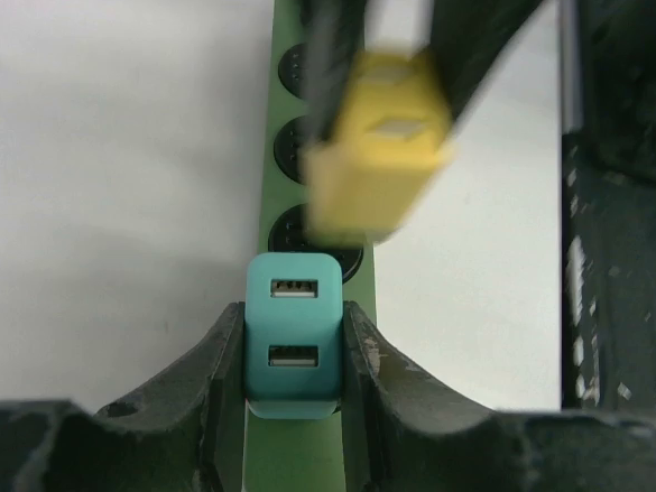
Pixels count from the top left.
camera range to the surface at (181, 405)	7 centimeters
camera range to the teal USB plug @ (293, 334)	12 centimeters
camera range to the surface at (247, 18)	28 centimeters
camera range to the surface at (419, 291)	23 centimeters
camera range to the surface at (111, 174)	22 centimeters
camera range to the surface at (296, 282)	13 centimeters
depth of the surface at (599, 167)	29 centimeters
